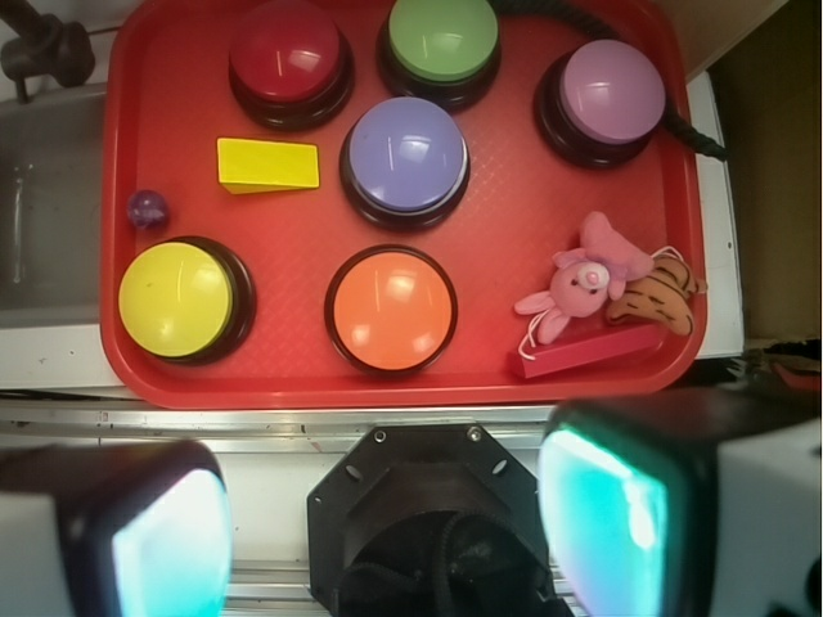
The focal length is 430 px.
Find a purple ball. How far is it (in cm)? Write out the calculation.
Location: (148, 210)
Endpoints: (127, 210), (167, 210)
Apparent span = 167 - 127 = 40 px
True span ≈ 2.6 cm
Depth = focal length × true span / apparent span = 430 × 2.6 / 40 = 27.9 cm
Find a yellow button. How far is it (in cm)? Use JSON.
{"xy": [175, 300], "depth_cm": 24.0}
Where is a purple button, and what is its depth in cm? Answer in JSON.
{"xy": [408, 154], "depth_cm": 25.7}
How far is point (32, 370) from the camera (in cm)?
28.4
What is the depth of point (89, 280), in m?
0.287
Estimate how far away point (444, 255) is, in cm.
28.6
